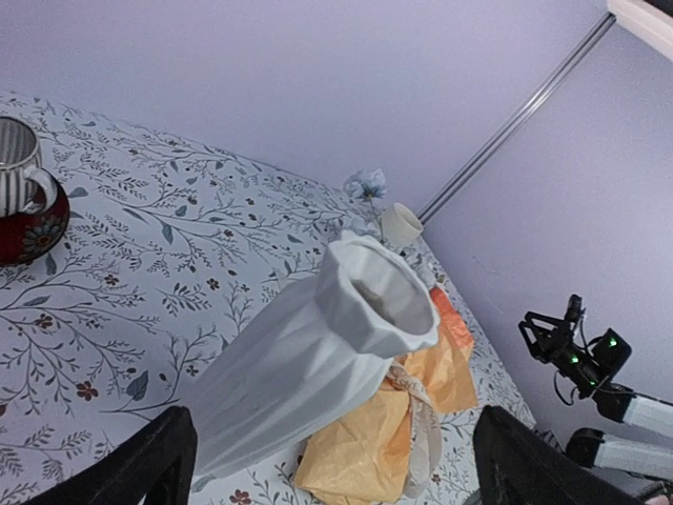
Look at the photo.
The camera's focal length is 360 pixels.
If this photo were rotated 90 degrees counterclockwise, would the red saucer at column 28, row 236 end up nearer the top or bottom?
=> Bottom
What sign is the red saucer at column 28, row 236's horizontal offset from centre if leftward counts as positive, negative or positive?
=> Positive
